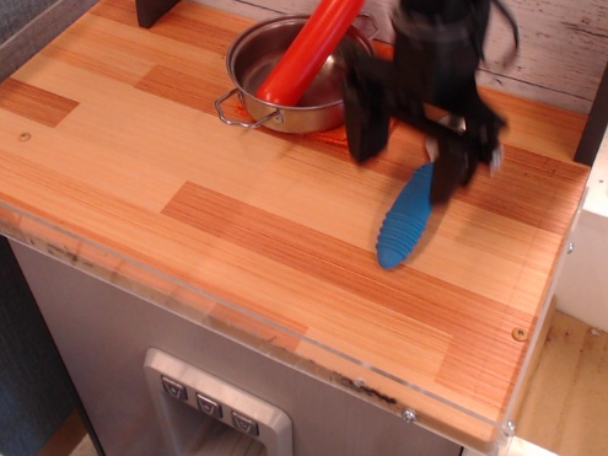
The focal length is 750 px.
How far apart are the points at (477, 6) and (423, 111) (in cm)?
6.4
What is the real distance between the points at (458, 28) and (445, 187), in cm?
9.0
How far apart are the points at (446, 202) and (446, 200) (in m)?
0.001
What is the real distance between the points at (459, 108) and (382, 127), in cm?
7.2
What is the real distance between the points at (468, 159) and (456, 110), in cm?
2.7
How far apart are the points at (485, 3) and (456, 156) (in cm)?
7.8
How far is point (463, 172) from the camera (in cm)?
38.9
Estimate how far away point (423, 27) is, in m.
0.351
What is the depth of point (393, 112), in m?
0.411
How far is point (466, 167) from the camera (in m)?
0.389
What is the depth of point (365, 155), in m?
0.442
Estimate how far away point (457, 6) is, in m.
0.351
